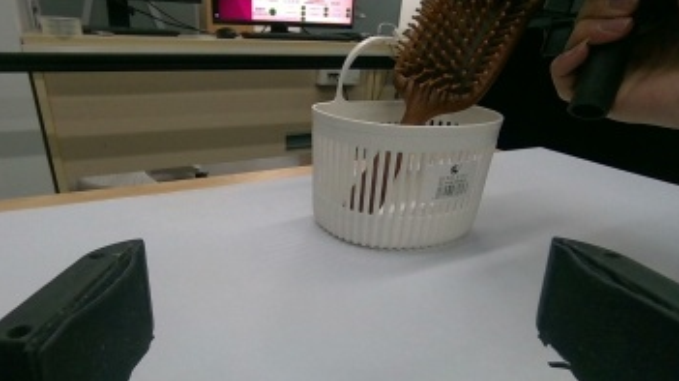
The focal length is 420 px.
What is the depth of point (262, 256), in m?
0.328
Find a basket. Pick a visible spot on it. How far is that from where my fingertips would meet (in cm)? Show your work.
Where the fingertips would meet: pixel (334, 258), depth: about 11.4 cm
Basket: pixel (405, 176), depth: about 30.8 cm
Ahead = object depth - fingertip depth = 30.8 - 11.4 = 19.4 cm
Right of the fingertips: about 6.9 cm
Down from the fingertips: about -4.7 cm
Distance = sqrt(ahead^2 + right^2 + down^2) = sqrt(19.4^2 + 6.9^2 + (-4.7)^2) = 21.1 cm
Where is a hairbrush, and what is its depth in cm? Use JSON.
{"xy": [453, 49], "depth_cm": 33.5}
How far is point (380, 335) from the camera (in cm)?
24.6
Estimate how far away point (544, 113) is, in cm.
109.4
